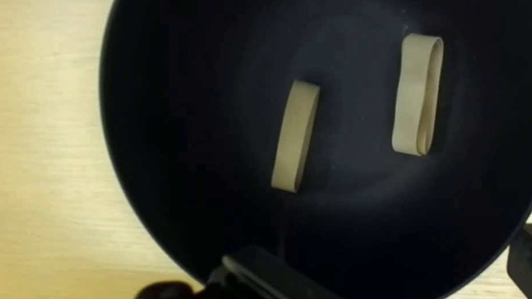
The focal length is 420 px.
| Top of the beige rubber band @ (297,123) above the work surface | 2 centimetres |
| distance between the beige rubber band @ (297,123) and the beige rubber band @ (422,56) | 7 centimetres |
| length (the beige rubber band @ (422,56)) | 5 centimetres |
